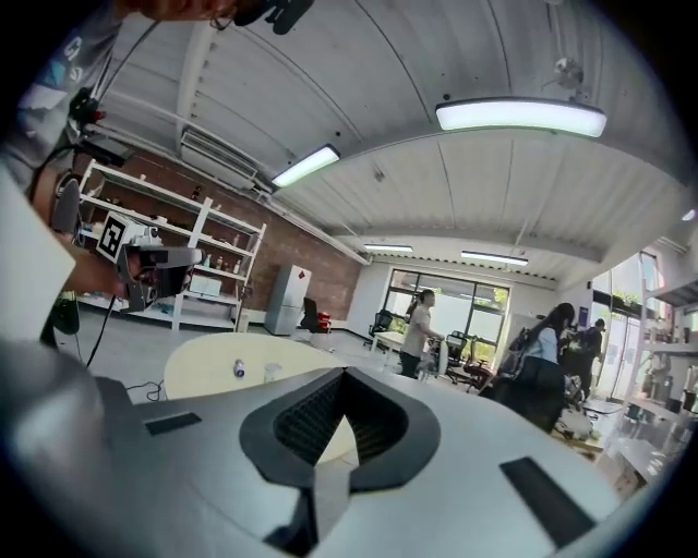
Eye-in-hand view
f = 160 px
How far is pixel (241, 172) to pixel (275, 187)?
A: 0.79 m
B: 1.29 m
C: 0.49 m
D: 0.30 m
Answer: A
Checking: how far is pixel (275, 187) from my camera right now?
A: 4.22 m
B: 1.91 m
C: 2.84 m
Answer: C
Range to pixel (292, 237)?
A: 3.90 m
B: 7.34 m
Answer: A
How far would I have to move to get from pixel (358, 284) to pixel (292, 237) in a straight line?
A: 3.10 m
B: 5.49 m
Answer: A
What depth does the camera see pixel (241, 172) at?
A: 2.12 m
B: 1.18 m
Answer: A
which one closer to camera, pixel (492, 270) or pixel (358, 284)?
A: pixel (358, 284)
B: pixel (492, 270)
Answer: B
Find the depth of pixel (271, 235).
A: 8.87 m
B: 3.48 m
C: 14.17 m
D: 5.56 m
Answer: B
